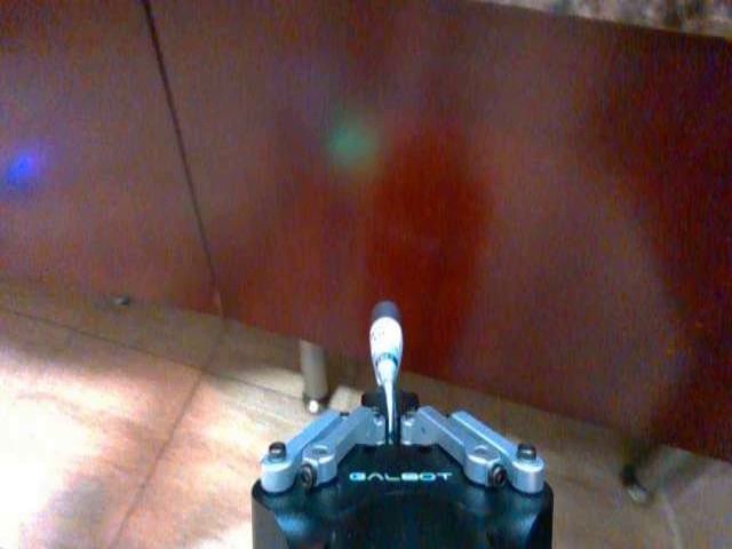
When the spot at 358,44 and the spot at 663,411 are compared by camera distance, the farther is the spot at 663,411.
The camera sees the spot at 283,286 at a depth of 0.512 m.
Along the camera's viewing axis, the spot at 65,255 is 0.588 m out.
